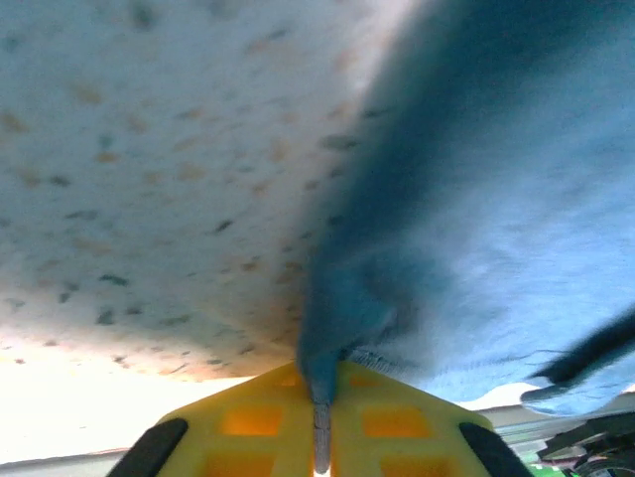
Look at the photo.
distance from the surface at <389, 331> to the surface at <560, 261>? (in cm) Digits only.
4.0
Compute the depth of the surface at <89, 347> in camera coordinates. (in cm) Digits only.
6.8
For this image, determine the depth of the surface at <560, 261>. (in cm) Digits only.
8.3
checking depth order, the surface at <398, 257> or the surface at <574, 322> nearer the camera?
surface at <398, 257>
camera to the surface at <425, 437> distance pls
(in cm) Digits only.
5.9
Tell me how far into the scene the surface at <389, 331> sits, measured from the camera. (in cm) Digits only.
8.5
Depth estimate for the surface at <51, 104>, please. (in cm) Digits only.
3.7
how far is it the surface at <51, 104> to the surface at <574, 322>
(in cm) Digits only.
13.0
